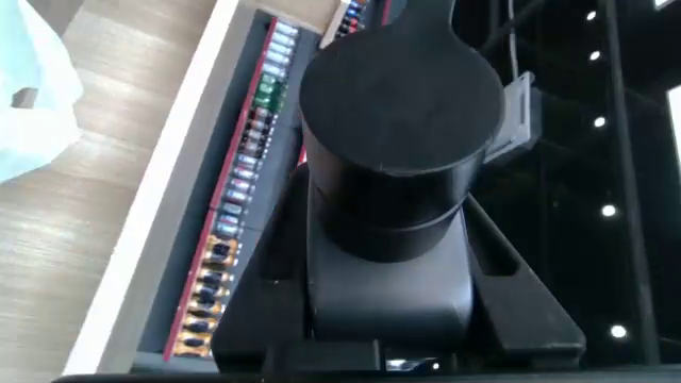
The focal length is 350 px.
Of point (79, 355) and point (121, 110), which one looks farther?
point (121, 110)

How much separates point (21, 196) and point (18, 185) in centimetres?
1.6

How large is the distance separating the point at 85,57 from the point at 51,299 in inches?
13.85

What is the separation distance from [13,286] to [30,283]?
0.63 inches

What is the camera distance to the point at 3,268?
41.3 cm

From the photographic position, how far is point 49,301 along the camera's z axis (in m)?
0.417

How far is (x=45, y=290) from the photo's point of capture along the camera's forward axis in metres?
0.419

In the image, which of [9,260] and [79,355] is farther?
[9,260]

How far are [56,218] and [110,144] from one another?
12.1 centimetres

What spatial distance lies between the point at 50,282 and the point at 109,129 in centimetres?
21.9

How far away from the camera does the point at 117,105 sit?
1.692ft

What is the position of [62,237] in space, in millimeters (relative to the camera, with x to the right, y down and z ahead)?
(-361, 60, 442)

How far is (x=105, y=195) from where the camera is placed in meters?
0.477

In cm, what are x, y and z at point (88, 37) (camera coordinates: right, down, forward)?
(-39.1, -23.8, 52.9)

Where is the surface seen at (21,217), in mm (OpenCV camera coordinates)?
(-407, 33, 435)

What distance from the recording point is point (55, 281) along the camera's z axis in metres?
0.425

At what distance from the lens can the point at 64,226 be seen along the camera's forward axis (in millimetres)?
447

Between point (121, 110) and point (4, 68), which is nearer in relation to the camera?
point (4, 68)

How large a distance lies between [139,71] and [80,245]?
0.277 metres

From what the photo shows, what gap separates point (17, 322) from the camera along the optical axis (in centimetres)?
40.2

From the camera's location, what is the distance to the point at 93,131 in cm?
49.3
